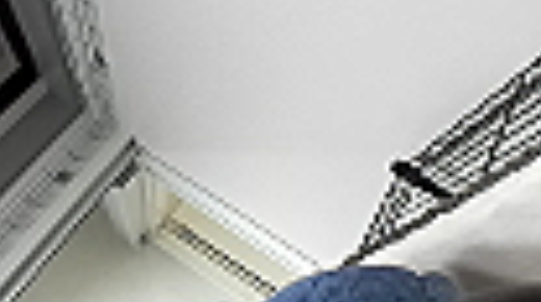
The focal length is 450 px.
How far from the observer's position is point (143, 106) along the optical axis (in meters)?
1.388

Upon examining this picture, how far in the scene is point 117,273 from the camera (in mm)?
2694

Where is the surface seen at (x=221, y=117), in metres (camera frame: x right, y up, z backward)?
(-0.124, 0.085, -1.183)

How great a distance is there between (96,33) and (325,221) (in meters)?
0.787

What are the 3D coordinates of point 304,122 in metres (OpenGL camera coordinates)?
(0.076, 0.062, -0.999)

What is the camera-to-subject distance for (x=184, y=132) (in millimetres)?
1369

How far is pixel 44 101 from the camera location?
63.02 inches

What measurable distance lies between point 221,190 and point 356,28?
949 millimetres

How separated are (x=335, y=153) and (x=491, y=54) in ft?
1.477

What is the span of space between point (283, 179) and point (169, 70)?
1.350 feet

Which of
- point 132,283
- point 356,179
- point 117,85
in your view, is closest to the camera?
point 356,179

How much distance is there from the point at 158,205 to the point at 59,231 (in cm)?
102.6

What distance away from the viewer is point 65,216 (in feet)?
4.954

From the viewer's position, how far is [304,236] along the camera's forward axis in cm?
148.0

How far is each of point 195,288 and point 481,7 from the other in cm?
250.3

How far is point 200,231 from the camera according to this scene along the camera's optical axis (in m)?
2.767

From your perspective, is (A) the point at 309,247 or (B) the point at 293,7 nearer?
(B) the point at 293,7

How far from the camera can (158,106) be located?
133.0cm

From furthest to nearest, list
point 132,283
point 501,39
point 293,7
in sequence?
1. point 132,283
2. point 293,7
3. point 501,39

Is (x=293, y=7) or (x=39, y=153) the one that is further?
(x=39, y=153)

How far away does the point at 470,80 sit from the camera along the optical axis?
2.208ft

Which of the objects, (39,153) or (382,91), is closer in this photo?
(382,91)

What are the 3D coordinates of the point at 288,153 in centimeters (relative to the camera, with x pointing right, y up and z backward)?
(4.7, -0.7, -113.2)
